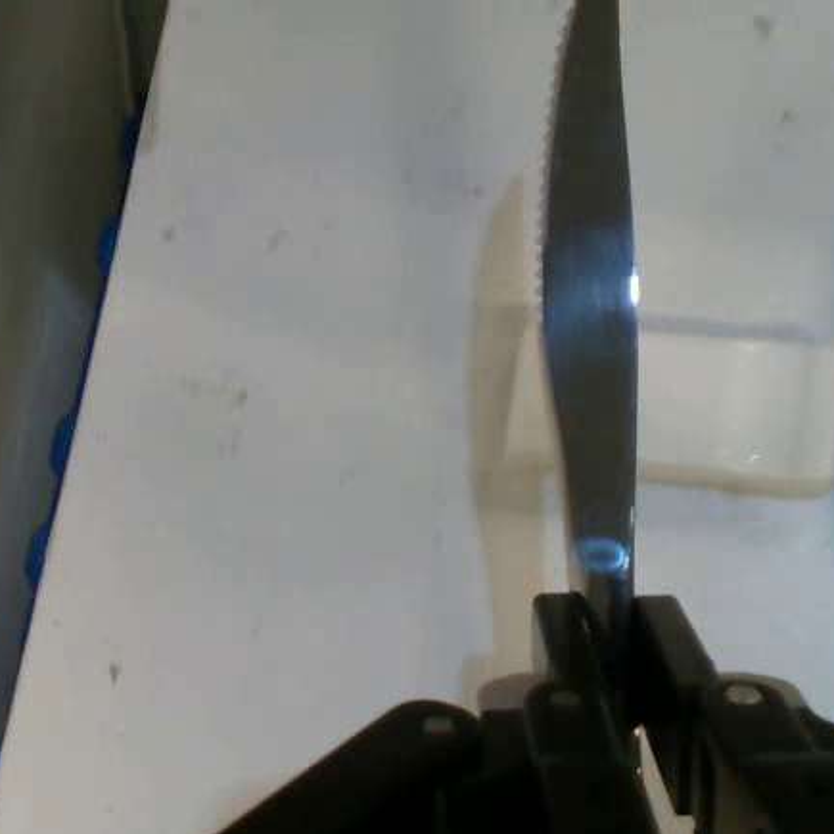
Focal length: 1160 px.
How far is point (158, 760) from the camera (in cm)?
29.2
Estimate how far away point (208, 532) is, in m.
0.30
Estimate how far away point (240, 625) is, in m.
0.29
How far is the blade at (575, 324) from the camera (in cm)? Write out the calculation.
Real size ≈ 1.4 cm
Edge pixels: (543, 324), (635, 324)
Size in pixels = 635 − 543 = 92 px
Distance = focal length × real size ÷ size in pixels = 1160 × 1.4 ÷ 92 = 17.7 cm
